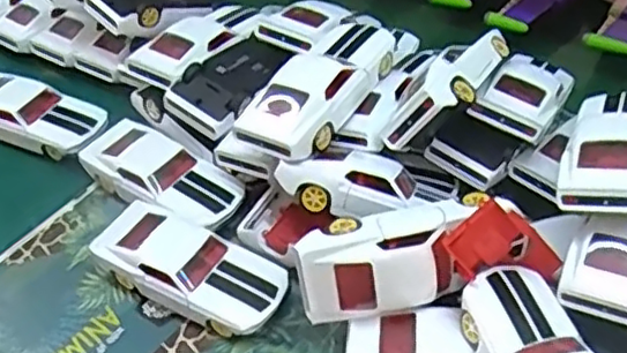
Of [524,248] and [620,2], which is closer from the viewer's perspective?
[524,248]

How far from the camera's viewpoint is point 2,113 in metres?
0.566

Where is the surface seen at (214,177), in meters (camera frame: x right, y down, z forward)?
(-0.072, 0.000, 0.519)

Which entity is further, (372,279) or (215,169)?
(215,169)

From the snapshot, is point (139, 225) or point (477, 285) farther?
point (139, 225)

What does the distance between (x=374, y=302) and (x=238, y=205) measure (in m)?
0.140

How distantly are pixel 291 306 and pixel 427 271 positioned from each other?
0.333 feet

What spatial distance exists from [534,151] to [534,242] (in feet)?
0.303

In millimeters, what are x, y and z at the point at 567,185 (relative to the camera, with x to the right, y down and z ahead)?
(138, 5, 383)

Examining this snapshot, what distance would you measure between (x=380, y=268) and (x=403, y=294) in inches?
0.94

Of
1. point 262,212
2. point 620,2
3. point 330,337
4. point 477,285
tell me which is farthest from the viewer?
point 620,2

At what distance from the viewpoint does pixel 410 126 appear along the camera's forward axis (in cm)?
43.5

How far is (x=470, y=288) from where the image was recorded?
37.6 centimetres

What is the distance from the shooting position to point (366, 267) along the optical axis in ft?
1.252

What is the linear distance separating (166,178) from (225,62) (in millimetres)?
99

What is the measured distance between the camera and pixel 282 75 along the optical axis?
46.4 cm

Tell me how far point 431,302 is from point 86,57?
15.82 inches

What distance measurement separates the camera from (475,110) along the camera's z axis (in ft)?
1.528

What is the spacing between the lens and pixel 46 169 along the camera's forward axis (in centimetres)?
57.8

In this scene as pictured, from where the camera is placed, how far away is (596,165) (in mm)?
386

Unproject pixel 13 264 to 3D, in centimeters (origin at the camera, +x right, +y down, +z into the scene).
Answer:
(-20.8, 6.1, 49.8)

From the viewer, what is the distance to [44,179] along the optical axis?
0.578 metres

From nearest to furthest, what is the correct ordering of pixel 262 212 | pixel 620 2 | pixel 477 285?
pixel 477 285 < pixel 262 212 < pixel 620 2
